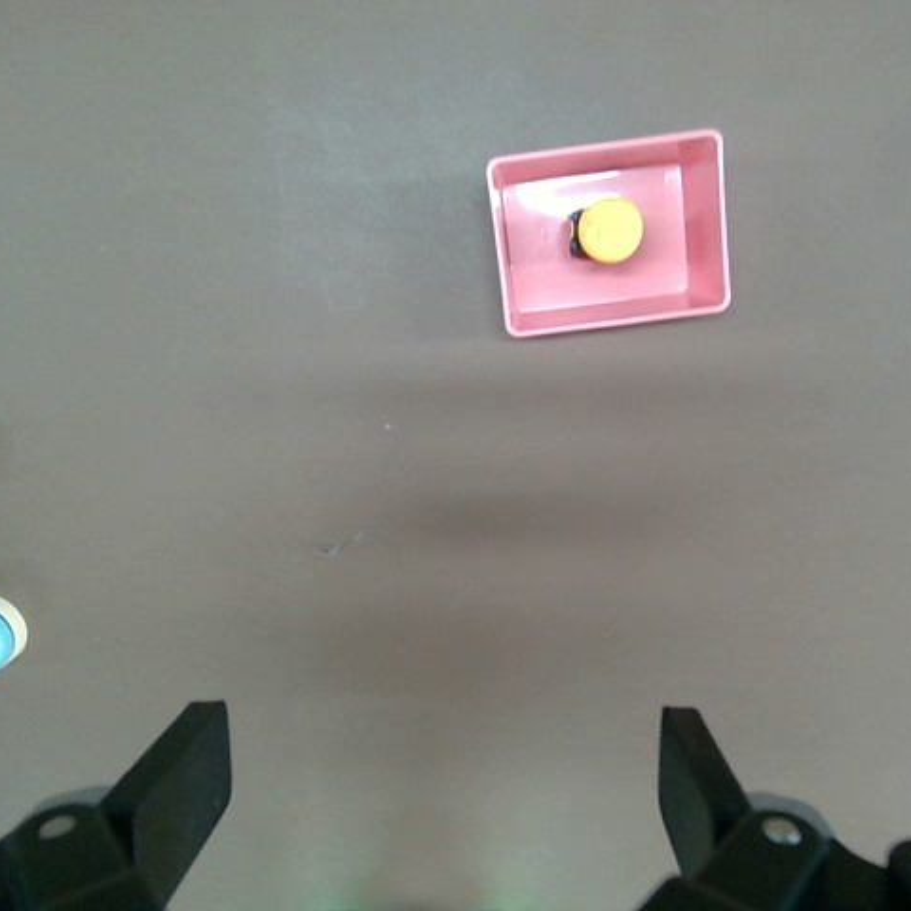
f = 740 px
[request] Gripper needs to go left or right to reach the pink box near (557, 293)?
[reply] right
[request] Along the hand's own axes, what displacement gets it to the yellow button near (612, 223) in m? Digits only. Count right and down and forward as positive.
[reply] 0.081, -0.168, 0.298
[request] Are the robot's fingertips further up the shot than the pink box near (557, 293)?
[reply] no
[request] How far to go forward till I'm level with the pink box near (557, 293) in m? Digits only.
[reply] 0.386
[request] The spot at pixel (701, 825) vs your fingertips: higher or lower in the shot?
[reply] lower
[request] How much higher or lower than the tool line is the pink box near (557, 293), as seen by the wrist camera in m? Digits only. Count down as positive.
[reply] -0.136
